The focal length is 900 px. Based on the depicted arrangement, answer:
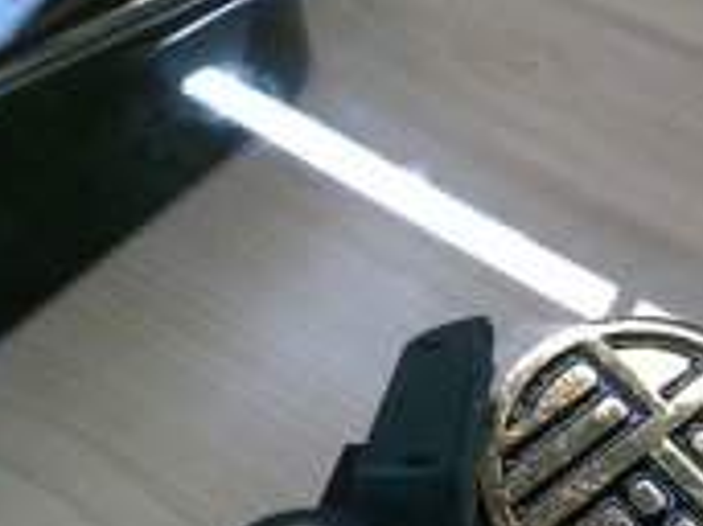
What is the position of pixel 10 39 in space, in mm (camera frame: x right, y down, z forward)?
(-68, -46, 207)

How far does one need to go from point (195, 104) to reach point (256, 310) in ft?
0.182

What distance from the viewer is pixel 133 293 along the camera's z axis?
0.234 m

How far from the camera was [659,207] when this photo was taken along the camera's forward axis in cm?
23.0

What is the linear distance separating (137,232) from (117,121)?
0.109 ft

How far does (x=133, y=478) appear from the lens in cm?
20.2

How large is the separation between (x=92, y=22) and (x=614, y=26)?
0.505 feet

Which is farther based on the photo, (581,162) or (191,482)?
(581,162)

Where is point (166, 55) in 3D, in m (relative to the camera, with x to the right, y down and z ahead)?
(-0.041, -0.048, 0.227)

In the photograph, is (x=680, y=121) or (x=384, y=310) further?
(x=680, y=121)

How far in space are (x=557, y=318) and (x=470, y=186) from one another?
0.048 metres

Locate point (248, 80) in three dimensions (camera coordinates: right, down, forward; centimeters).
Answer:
(-2.6, -4.8, 25.3)

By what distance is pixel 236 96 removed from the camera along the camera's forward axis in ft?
0.827

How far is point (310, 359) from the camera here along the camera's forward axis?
21.5 cm

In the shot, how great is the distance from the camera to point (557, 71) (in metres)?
0.267

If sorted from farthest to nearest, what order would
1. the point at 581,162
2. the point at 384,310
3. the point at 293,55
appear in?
the point at 293,55 → the point at 581,162 → the point at 384,310

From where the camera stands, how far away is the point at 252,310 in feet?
0.742

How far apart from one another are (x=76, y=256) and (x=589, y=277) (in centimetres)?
12.4

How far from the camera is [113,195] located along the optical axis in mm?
233

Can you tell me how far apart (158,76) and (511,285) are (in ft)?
0.318

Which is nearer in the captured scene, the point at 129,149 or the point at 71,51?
the point at 71,51

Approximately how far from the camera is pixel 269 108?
265 millimetres

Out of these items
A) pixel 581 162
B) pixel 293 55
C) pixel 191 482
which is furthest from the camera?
pixel 293 55
